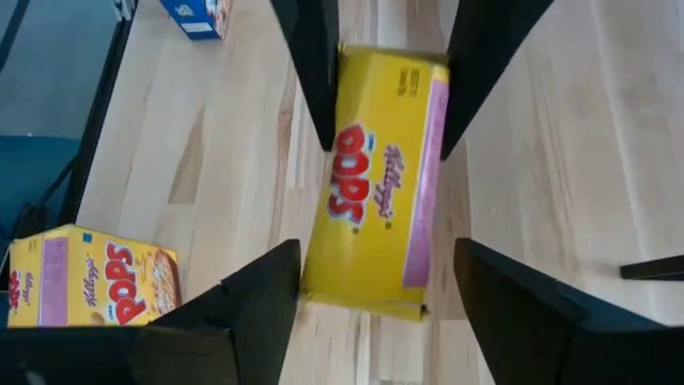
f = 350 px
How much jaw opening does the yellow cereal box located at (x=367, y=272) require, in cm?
The yellow cereal box located at (x=367, y=272): about 2.8 cm.

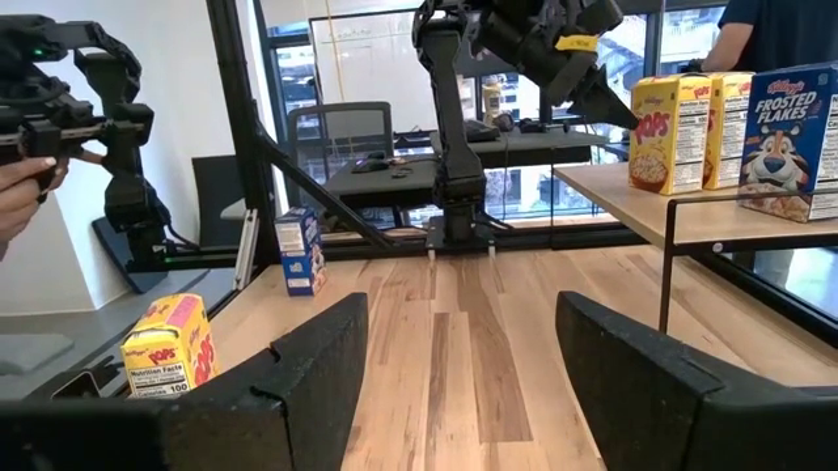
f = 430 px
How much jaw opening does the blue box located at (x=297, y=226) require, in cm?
The blue box located at (x=297, y=226): about 6.0 cm.

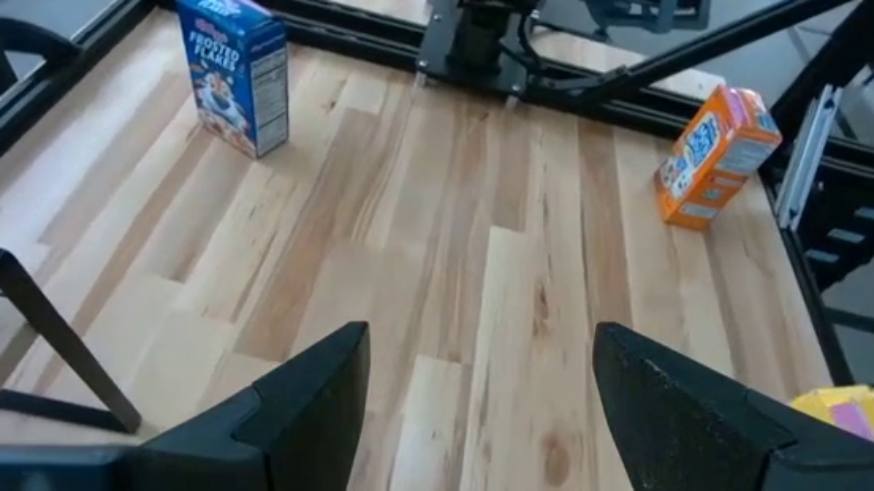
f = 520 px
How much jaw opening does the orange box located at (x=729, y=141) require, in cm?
The orange box located at (x=729, y=141): about 7.9 cm.

